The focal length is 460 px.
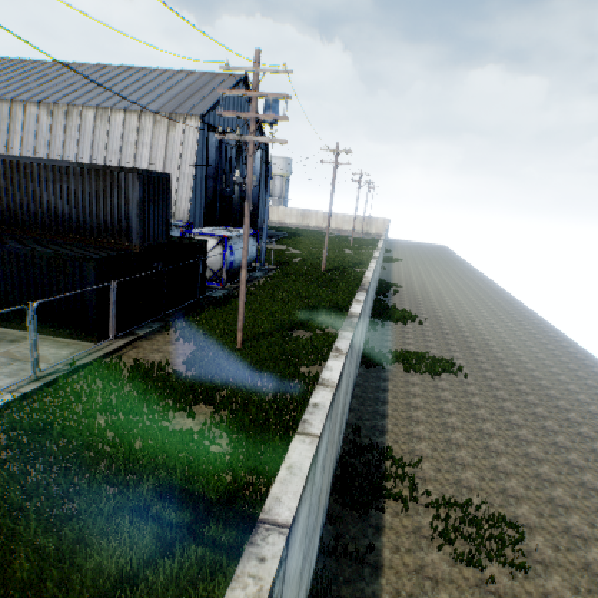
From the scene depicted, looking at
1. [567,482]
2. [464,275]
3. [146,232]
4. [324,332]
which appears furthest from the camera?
[464,275]

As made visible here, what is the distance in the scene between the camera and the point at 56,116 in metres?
44.3

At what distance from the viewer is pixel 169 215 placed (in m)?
19.8

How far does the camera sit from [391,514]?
871 centimetres

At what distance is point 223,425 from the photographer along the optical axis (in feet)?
36.0

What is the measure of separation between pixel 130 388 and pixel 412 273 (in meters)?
34.9

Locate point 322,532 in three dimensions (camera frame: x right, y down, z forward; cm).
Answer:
(42, 411, 761)

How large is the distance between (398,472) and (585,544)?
3795 millimetres

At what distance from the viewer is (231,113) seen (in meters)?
15.4

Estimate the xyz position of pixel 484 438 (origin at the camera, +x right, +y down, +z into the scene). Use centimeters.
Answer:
(514, 391, 1232)

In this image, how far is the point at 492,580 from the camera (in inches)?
280

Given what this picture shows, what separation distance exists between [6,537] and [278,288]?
21378 mm

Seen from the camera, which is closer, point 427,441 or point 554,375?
point 427,441

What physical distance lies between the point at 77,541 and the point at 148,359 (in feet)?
24.4

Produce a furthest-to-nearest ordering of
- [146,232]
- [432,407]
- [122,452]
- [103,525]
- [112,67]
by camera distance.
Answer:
1. [112,67]
2. [146,232]
3. [432,407]
4. [122,452]
5. [103,525]

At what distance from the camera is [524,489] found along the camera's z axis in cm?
1003

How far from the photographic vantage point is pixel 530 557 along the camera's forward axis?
25.9ft

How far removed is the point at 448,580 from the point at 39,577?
6321mm

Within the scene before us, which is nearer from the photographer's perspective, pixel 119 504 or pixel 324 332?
pixel 119 504

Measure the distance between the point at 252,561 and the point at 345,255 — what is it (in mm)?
48697

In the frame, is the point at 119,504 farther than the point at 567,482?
No

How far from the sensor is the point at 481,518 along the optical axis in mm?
8613

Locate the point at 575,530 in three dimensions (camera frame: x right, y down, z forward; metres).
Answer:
(5.61, 4.70, 8.80)
